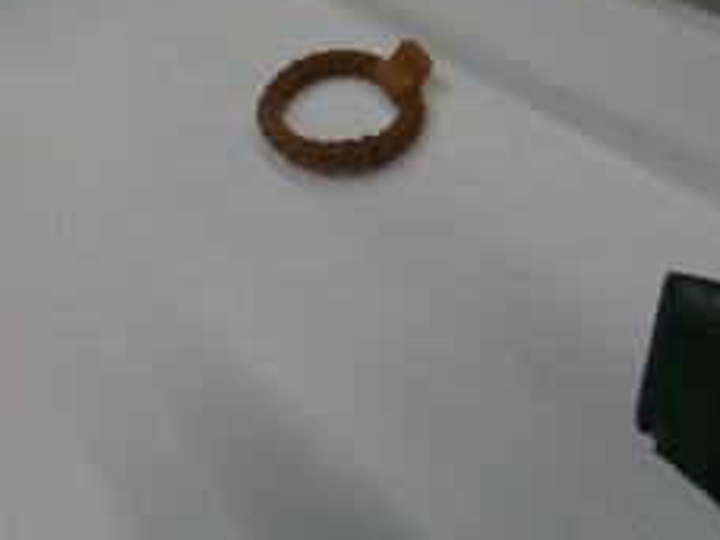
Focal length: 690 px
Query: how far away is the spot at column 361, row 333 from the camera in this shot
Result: 180 mm
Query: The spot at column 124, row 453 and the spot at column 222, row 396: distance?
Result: 28 mm
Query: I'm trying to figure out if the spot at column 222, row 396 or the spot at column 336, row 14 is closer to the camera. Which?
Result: the spot at column 222, row 396
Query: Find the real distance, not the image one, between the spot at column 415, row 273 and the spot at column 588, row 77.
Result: 89 mm
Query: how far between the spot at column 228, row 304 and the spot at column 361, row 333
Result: 37 mm
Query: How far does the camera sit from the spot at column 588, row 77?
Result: 224 mm
